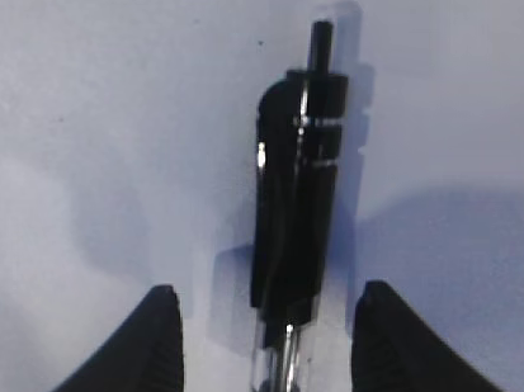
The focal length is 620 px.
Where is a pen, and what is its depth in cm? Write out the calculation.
Location: (301, 112)
Edges: (254, 256), (324, 265)
Apparent span = sqrt((324 - 254)^2 + (265 - 256)^2) = 71 px
True span: about 1.3 cm
Depth = focal length * true span / apparent span = 620 * 1.3 / 71 = 11.4 cm
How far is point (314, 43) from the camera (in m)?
0.109
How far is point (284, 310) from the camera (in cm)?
11.7
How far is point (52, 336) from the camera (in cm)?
14.2
